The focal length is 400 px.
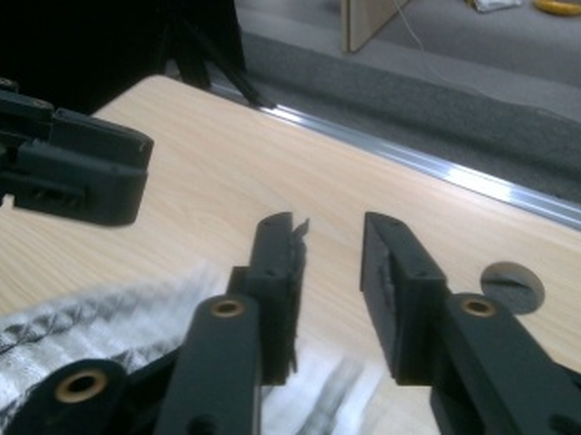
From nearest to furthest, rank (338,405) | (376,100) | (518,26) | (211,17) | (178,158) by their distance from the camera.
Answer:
(338,405) < (178,158) < (211,17) < (376,100) < (518,26)

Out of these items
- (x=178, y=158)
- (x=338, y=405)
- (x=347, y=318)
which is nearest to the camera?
(x=338, y=405)

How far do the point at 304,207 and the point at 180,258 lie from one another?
131 mm

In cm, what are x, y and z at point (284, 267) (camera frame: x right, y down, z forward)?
(-0.1, 1.0, 8.0)

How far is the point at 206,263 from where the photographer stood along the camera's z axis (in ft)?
1.223

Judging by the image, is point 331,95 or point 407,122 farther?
point 331,95

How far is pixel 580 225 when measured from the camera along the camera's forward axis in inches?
41.29

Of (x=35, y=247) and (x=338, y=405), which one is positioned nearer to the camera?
(x=338, y=405)

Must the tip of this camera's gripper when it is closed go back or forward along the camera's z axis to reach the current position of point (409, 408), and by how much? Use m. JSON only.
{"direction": "forward", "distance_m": 0.165}

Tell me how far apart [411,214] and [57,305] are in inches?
13.54

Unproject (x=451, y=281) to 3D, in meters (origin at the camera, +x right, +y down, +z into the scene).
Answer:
(0.136, 0.055, 0.332)

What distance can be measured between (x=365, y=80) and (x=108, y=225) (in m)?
1.555

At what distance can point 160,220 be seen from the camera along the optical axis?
41.2cm

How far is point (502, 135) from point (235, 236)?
1.209 metres

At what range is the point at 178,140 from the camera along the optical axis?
48.8 cm

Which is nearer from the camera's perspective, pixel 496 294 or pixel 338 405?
pixel 338 405

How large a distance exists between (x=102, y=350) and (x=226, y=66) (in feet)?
4.028

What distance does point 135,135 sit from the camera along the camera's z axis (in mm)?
171

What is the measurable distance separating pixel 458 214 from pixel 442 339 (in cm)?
32.9

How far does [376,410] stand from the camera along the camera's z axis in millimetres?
279

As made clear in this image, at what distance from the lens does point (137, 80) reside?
138.1cm

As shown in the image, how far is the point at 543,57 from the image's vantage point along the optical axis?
4.965ft

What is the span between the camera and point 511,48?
61.79 inches

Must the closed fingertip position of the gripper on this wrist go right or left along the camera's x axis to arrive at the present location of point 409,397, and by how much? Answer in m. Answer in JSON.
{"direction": "right", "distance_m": 0.076}

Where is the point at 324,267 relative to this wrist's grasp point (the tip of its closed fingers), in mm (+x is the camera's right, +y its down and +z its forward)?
(21, 36, 243)

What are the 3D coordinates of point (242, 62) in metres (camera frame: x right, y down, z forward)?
(-0.168, -0.542, 1.376)

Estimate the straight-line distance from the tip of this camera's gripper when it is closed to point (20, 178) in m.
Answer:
0.101
